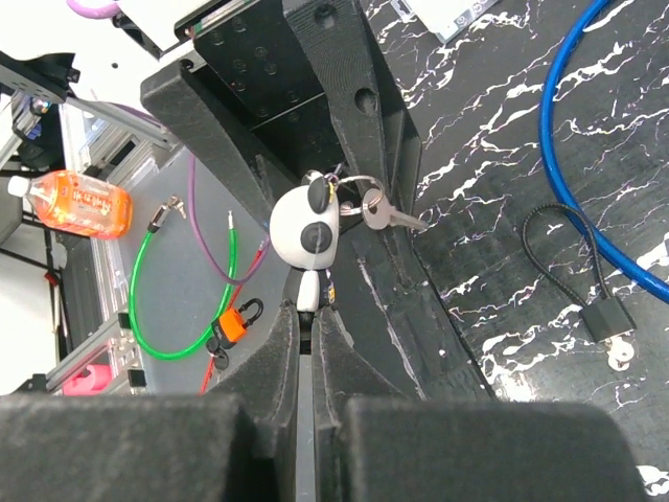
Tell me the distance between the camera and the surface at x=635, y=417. 38.9 cm or so.
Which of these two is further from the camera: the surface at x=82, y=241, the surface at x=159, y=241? The farther one is the surface at x=82, y=241.
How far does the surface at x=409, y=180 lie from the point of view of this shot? About 21.6 cm from the camera.
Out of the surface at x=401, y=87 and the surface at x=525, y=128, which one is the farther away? It would be the surface at x=401, y=87.
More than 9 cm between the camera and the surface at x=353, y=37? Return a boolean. true
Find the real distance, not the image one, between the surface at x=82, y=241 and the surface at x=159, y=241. 200.6 cm or so.
